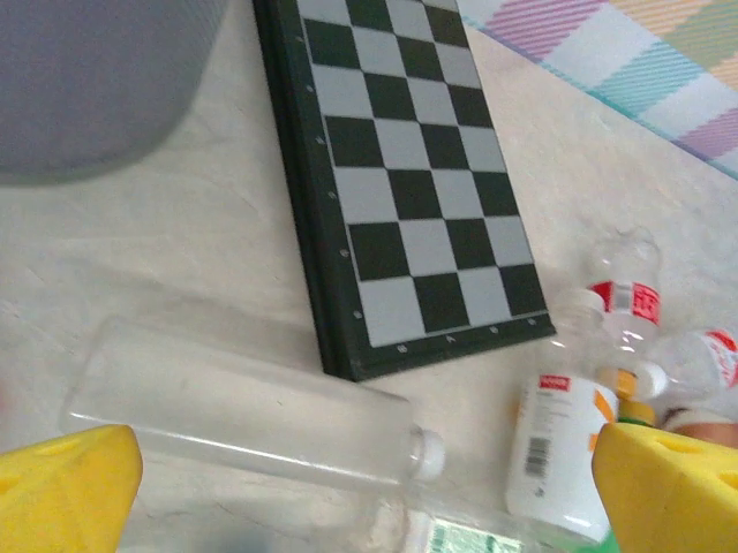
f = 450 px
- Estimate the distance from the camera to point (685, 191).
Options: 44.5 in | 85.2 in | 162.9 in | 23.3 in
- 23.3 in
- Estimate the distance from the camera to the bin located at (92, 81).
Options: 11.4 in | 6.9 in | 2.6 in | 4.2 in
- 6.9 in
- Estimate the distance from the camera to point (464, 425).
Options: 13.3 in | 7.0 in
- 13.3 in
